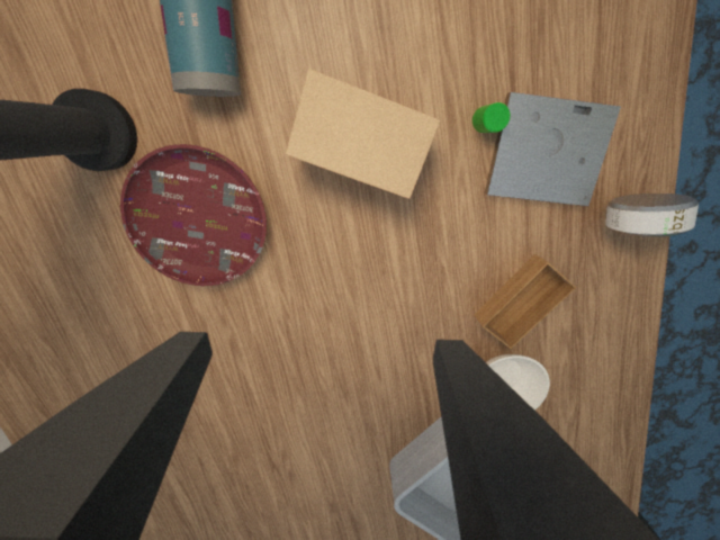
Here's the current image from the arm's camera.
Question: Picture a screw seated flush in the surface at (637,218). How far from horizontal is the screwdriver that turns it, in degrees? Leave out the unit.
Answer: 38

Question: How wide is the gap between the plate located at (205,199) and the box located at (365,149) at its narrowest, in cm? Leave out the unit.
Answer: 6.4

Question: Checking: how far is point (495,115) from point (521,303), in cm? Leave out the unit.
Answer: 26.4

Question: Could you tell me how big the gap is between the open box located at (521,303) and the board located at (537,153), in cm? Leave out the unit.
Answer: 7.3

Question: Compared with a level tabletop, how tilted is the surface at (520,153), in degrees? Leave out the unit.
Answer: 0

